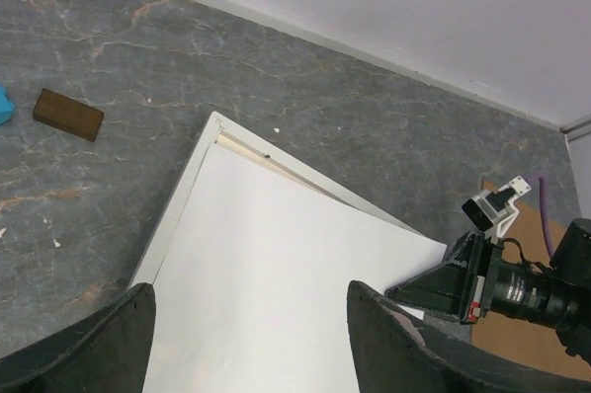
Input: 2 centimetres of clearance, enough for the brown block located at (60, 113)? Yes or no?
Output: No.
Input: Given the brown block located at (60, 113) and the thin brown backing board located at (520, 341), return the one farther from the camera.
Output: The thin brown backing board.
